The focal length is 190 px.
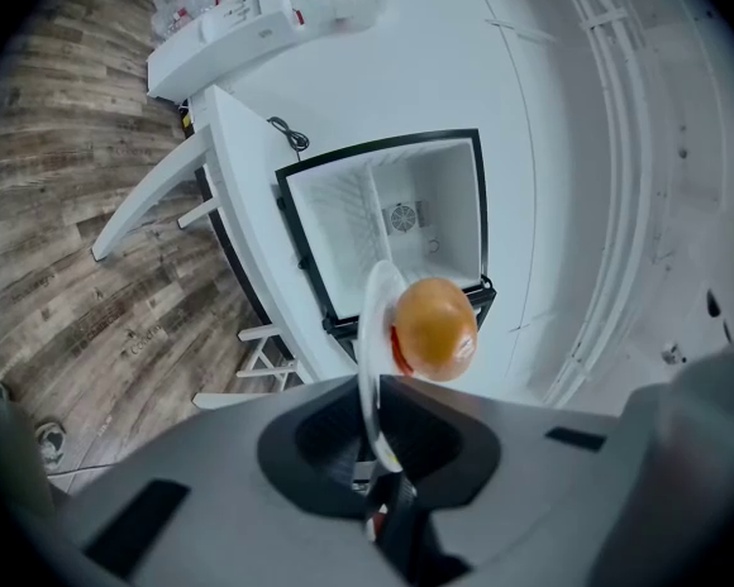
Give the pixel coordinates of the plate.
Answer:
[375, 338]

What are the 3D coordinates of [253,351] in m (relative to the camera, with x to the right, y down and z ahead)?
(-0.746, 0.384, 1.148)

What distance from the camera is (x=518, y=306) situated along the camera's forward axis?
1.44 metres

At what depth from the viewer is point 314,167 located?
1.130ft

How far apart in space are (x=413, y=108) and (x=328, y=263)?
30.10 inches

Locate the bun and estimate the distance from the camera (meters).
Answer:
[433, 327], 0.122 meters

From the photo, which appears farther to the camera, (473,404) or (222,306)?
(222,306)

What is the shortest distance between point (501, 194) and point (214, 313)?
6.159ft

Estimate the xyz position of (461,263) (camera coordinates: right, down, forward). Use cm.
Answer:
(29.2, -9.1, 54.7)

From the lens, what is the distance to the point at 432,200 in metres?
0.57

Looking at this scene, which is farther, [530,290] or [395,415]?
[530,290]

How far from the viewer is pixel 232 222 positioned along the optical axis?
0.956 feet

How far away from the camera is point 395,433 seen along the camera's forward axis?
9.6 centimetres

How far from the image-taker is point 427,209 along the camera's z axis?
58.5 cm

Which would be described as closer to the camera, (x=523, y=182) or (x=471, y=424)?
(x=471, y=424)

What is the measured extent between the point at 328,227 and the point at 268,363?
1031 mm

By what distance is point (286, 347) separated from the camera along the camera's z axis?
135.3 centimetres

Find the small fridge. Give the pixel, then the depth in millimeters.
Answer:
(396, 229), 609 millimeters

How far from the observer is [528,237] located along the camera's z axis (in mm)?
1123

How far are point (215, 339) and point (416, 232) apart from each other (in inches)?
44.27
